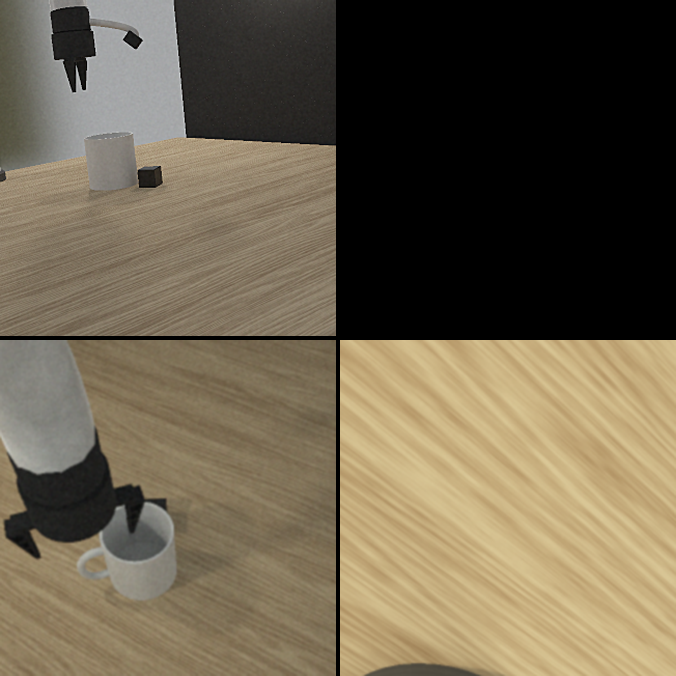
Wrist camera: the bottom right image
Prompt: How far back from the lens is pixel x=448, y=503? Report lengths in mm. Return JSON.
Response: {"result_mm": 342}

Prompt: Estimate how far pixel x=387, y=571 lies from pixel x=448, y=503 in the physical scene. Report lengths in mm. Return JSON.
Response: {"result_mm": 47}

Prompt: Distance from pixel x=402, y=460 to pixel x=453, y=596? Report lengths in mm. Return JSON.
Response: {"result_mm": 71}

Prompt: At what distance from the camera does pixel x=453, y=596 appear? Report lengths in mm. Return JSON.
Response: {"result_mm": 375}

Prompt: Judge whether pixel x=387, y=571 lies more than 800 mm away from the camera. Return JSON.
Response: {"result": false}

